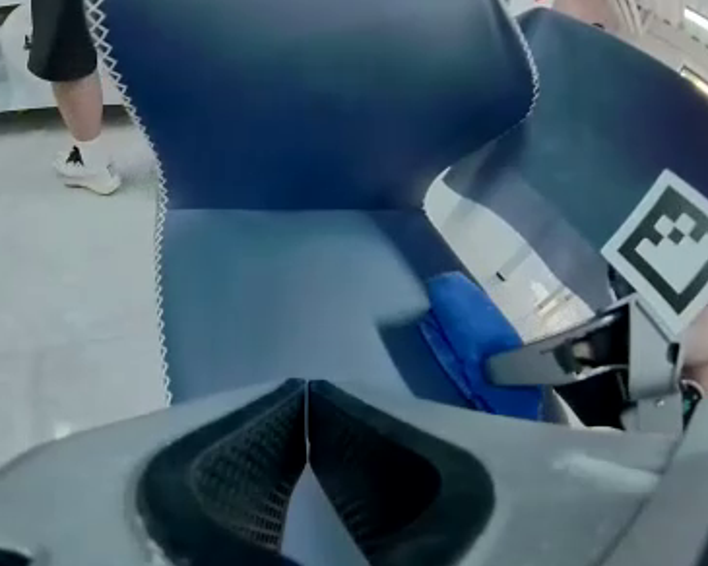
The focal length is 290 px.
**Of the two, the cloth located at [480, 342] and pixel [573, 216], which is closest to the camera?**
Closer: the cloth located at [480, 342]

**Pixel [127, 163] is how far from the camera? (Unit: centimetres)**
77.4 cm or so.

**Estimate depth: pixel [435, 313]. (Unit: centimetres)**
26.1 cm or so.

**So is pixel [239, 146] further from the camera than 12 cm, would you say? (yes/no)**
Yes.

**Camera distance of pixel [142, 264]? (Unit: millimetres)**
Looks like 631 mm.

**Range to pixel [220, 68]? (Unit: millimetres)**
Depth: 170 mm.

